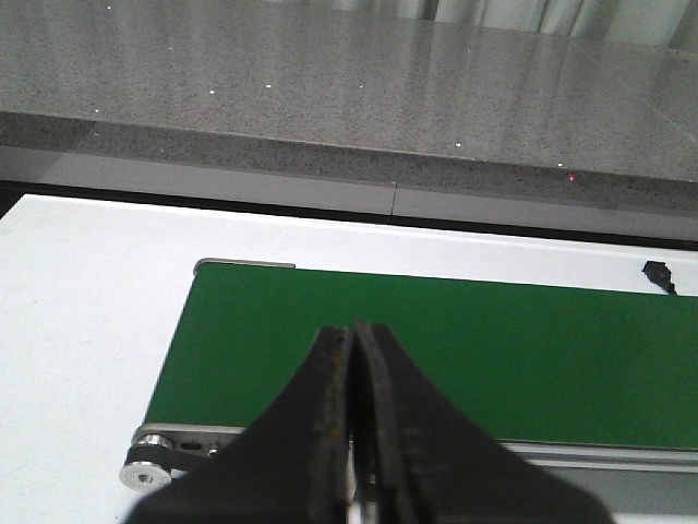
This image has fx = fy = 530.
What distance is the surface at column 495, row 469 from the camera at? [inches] approximately 2.5 inches
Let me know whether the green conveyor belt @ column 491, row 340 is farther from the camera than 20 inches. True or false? false
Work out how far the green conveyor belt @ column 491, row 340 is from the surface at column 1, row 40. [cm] approximately 74.6 centimeters
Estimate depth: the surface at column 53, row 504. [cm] approximately 32.9 centimeters
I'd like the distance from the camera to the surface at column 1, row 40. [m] approximately 0.726 meters
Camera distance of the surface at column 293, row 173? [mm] approximately 588 millimeters
